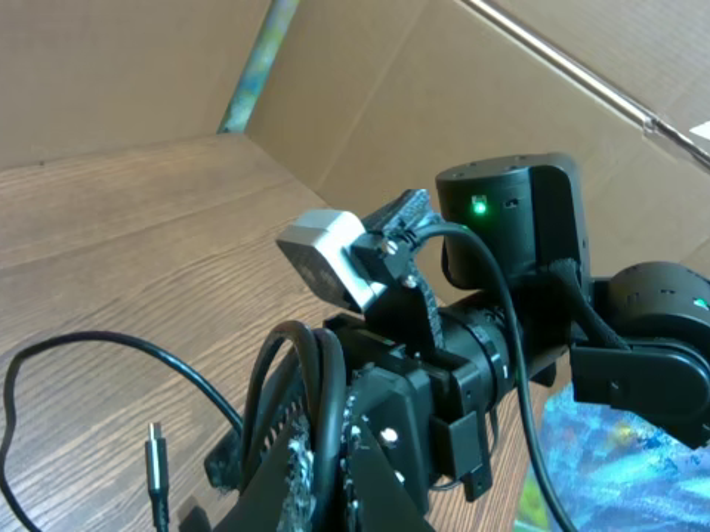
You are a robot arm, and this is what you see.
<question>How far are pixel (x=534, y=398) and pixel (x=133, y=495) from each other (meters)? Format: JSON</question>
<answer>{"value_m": 0.674}</answer>
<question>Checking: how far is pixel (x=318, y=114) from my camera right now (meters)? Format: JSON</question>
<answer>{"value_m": 0.922}</answer>
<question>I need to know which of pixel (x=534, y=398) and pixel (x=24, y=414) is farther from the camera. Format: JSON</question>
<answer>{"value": "pixel (x=534, y=398)"}</answer>
